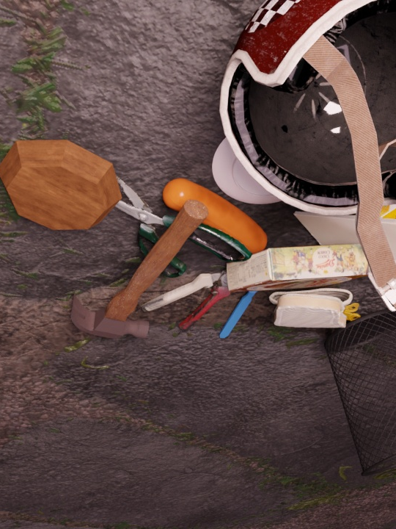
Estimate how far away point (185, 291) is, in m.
0.94
